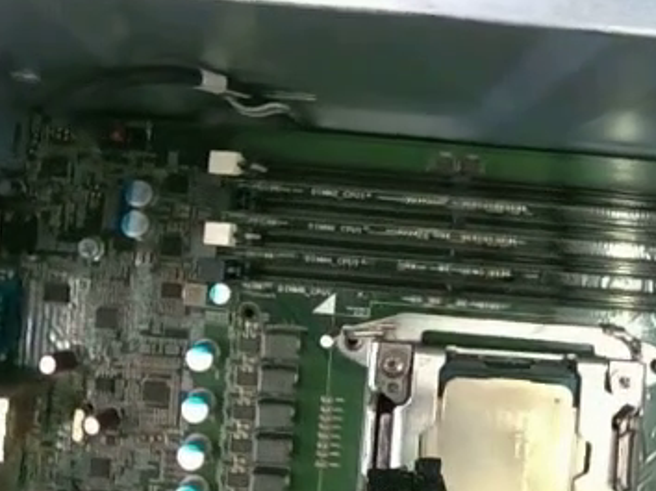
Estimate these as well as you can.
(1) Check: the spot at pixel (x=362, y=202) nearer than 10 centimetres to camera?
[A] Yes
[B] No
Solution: B
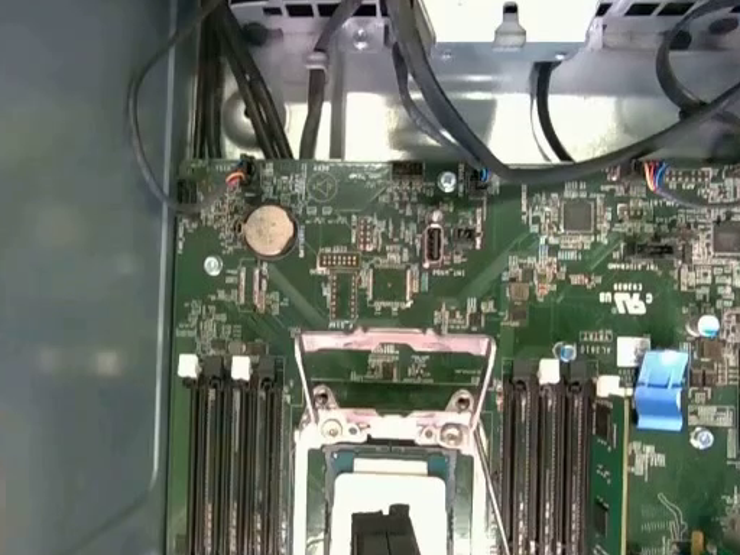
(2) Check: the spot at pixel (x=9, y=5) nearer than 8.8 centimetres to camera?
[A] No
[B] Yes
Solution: A
